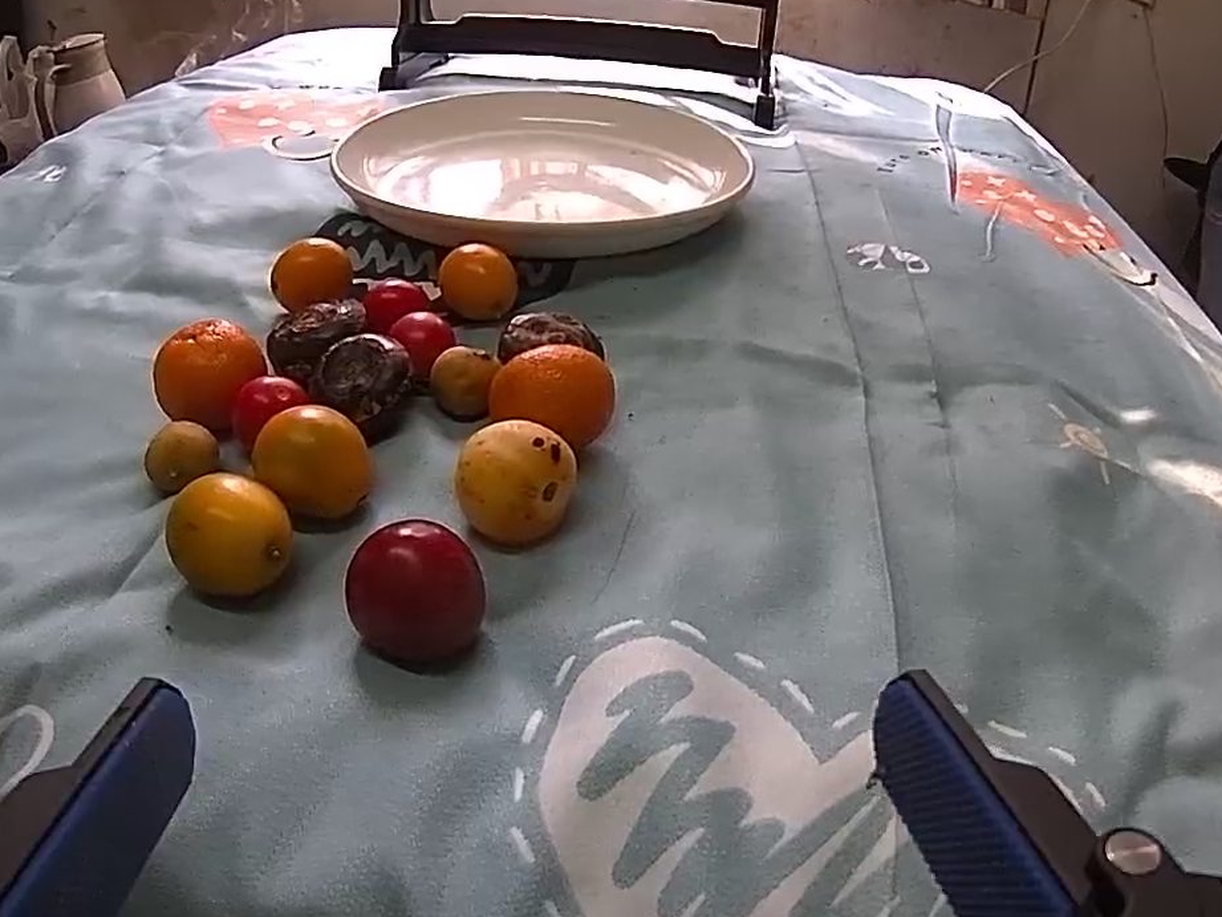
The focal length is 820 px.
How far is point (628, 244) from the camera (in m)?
0.399
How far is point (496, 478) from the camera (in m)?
0.247
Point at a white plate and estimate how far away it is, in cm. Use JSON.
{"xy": [567, 173], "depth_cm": 50.4}
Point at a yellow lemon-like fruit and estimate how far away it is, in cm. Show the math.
Position in the image: (516, 473)
Opposite edges: (501, 543), (526, 421)
Size in pixels = √((526 - 501)² + (543 - 421)²) = 125 px
Real size ≈ 3.9 cm
Distance = focal length × real size / size in pixels = 820 × 3.9 / 125 = 25.6 cm
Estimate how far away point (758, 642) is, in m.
0.216
